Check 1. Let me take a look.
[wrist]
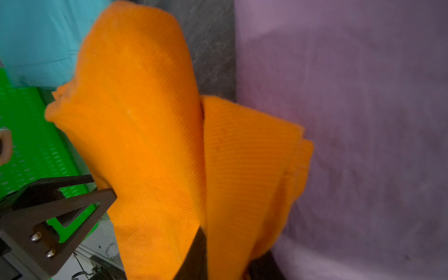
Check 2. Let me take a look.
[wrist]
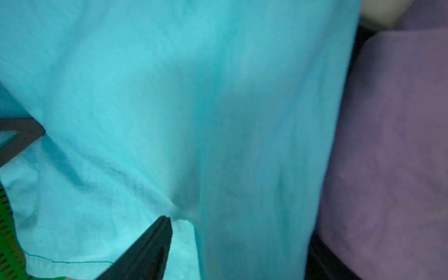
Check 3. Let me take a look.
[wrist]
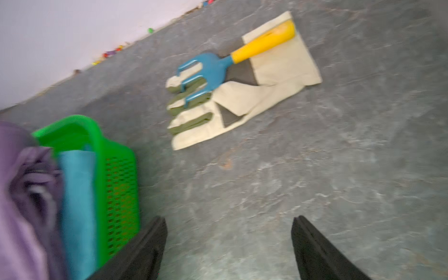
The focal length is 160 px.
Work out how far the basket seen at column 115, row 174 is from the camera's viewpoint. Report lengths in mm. 247 mm.
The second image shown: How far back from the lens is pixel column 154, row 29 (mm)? 82 mm.
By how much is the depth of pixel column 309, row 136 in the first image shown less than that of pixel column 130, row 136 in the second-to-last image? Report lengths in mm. 25 mm.
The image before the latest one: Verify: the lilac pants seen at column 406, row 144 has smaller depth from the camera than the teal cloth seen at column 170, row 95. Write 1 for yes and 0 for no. 1
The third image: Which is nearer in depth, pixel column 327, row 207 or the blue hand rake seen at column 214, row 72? Pixel column 327, row 207.
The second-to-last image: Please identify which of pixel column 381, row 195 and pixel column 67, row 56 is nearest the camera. Pixel column 381, row 195.
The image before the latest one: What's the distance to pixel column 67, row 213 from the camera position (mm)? 127 mm.
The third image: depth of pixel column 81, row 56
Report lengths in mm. 399 mm.
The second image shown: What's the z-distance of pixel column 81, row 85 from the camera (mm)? 100 mm.
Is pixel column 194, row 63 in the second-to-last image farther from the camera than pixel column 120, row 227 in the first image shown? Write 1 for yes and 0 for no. 0
